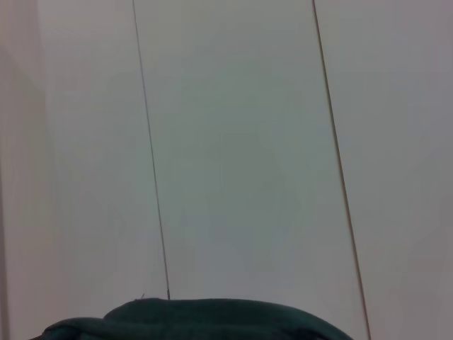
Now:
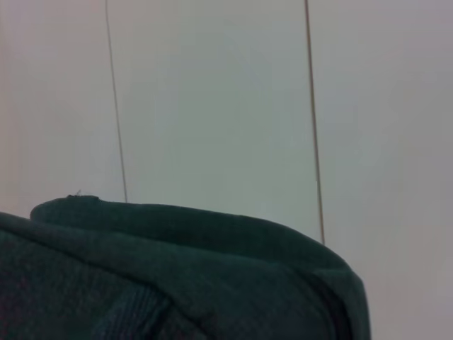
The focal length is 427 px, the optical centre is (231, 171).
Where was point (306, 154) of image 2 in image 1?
[342, 232]
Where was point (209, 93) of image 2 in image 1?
[246, 176]
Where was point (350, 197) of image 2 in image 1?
[389, 273]
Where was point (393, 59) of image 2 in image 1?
[416, 144]
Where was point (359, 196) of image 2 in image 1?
[398, 272]
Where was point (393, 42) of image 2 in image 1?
[415, 130]
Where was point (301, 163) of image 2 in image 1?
[338, 240]
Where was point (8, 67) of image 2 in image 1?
[57, 157]
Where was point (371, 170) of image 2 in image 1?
[407, 246]
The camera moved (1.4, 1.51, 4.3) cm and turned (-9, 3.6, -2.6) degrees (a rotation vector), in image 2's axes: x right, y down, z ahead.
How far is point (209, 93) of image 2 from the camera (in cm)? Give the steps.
Same point in image 1: (246, 176)
Lens distortion: small
Corrected for the turn = (246, 176) rotated by (9, -3.6, 2.6) degrees = (220, 109)
Parallax in y = 109 - 93 = 16 px
Pixels from centre = 109 - 171 = -62 px
Depth = (focal length × move down - pixels from centre × move ahead) / parallax = (427 × 1.51 - (-62) × 4.3) / 16 = (644.77 - (-266.6)) / 16 = 911.37 / 16 = 57.0 cm
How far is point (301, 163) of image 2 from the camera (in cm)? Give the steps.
Same point in image 1: (338, 240)
Lens distortion: small
Corrected for the turn = (338, 240) rotated by (9, -3.6, 2.6) degrees = (307, 176)
Parallax in y = 176 - 163 = 13 px
Pixels from centre = 176 - 171 = 5 px
Depth = (focal length × move down - pixels from centre × move ahead) / parallax = (427 × 1.51 - 5 × 4.3) / 13 = (644.77 - 21.5) / 13 = 623.27 / 13 = 47.9 cm
